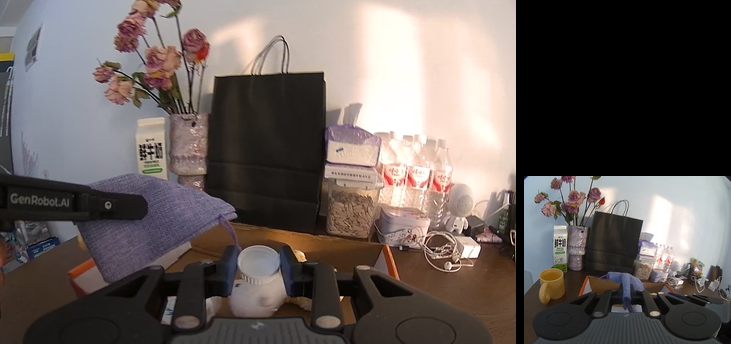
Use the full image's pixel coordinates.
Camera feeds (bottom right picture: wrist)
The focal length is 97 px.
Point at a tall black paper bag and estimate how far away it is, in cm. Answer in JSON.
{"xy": [613, 243], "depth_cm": 47.8}
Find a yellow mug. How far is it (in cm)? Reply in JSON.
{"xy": [552, 284], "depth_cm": 22.6}
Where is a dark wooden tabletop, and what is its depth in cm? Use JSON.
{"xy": [575, 276], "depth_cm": 42.5}
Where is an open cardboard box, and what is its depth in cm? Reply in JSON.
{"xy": [603, 284], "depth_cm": 34.7}
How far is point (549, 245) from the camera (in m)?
0.493
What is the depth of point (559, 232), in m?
0.351
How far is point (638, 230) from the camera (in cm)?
46.7
